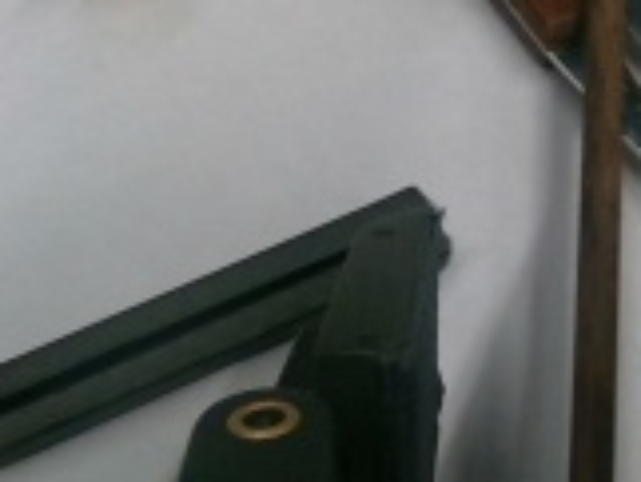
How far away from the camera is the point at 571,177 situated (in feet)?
0.467

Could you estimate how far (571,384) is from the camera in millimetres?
124

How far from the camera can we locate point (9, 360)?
0.408ft

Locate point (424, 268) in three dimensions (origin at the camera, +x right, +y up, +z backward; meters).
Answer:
(0.011, -0.003, -0.090)

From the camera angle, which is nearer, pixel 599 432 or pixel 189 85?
pixel 599 432

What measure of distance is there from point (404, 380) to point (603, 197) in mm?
74

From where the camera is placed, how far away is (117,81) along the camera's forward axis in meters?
0.152

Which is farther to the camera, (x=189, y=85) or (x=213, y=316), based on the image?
(x=189, y=85)

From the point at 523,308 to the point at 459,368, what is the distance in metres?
0.014

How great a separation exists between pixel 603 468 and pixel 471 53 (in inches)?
3.09

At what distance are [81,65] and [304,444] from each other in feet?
0.347

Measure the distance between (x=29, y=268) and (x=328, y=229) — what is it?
0.044 m

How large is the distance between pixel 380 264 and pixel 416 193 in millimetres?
49

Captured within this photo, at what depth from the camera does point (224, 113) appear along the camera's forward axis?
0.149 m

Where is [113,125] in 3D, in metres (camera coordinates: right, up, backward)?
(-0.033, 0.019, -0.148)

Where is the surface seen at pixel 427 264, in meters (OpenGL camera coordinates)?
(0.012, -0.003, -0.092)

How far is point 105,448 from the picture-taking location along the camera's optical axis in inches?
4.77

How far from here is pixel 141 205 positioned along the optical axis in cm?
14.0

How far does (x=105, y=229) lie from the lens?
0.454 feet

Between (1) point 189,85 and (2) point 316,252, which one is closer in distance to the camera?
(2) point 316,252

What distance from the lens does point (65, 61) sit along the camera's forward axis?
155 mm
